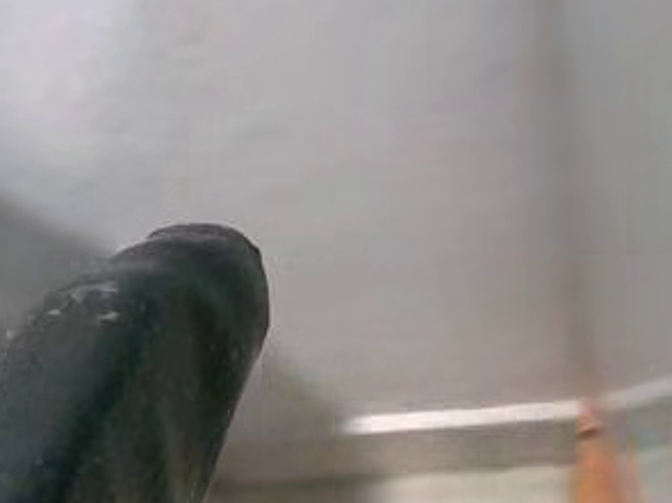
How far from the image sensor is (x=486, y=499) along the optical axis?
2.964 ft

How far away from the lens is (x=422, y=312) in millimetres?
825

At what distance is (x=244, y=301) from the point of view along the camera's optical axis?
10.1 centimetres

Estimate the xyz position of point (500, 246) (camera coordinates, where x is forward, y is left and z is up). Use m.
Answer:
(0.779, -0.139, 0.004)

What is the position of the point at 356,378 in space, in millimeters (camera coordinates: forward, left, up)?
(885, -21, -119)

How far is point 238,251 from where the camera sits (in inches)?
4.09

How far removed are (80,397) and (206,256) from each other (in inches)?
1.18

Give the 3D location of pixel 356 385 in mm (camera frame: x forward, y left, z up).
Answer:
(893, -21, -127)

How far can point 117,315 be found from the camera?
77mm

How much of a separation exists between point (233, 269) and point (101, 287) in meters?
0.02

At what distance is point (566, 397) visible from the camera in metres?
0.89

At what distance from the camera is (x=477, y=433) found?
0.91 metres

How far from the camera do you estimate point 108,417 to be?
0.07 metres

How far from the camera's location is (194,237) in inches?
3.93
